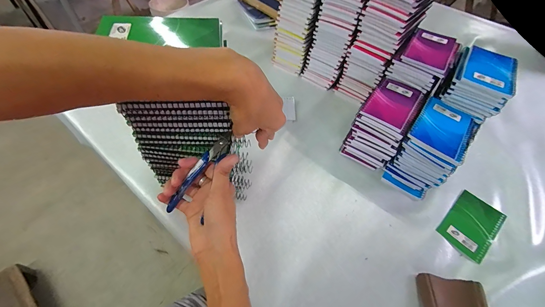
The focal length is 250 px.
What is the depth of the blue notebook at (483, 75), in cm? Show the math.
Edges: (463, 61), (516, 82)
True size ≈ 10.8 cm
Size in the image = √((516 − 463)² + (82 − 61)²) = 57 px
Distance from the camera = focal length × true size ÷ size in the image = 250 × 10.8 ÷ 57 = 47.4 cm
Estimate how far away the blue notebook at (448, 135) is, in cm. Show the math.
Edges: (418, 117), (470, 144)
True size ≈ 10.8 cm
Size in the image = √((470 − 418)² + (144 − 117)²) = 59 px
Distance from the camera = focal length × true size ÷ size in the image = 250 × 10.8 ÷ 59 = 45.8 cm
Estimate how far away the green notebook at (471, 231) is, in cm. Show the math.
Edges: (486, 202), (456, 249)
True size ≈ 10.3 cm
Size in the image = √((486 − 456)² + (249 − 202)²) = 56 px
Distance from the camera = focal length × true size ÷ size in the image = 250 × 10.3 ÷ 56 = 46.0 cm
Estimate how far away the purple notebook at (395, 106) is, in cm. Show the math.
Edges: (373, 90), (417, 113)
True size ≈ 9.6 cm
Size in the image = √((417 − 373)² + (113 − 90)²) = 50 px
Distance from the camera = focal length × true size ÷ size in the image = 250 × 9.6 ÷ 50 = 48.0 cm
